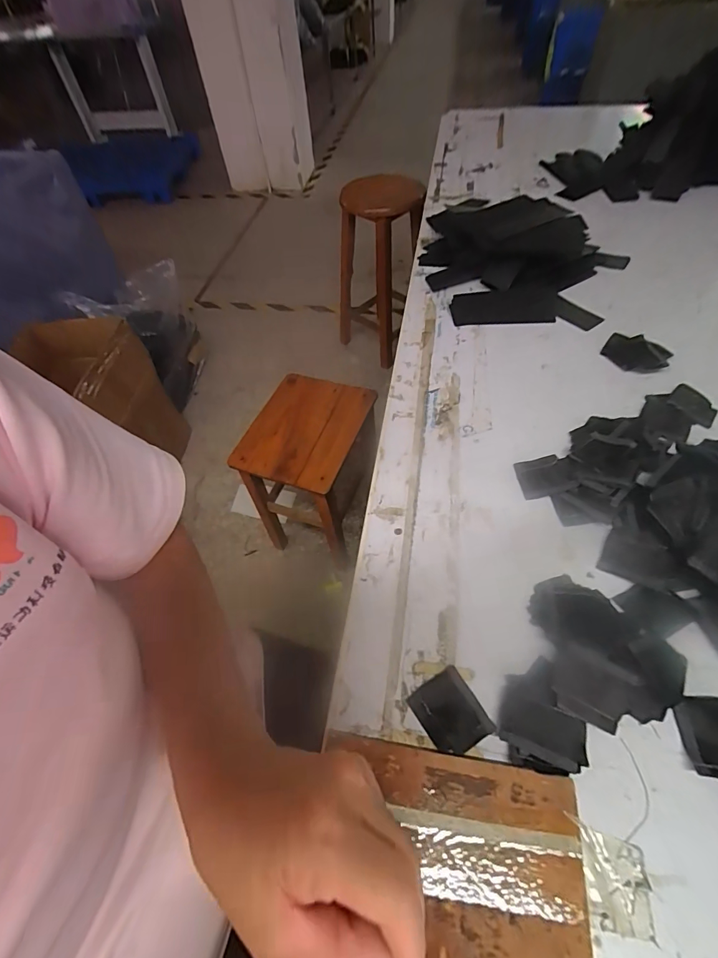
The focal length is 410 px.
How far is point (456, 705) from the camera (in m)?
0.32
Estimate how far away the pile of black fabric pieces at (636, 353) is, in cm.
55.6
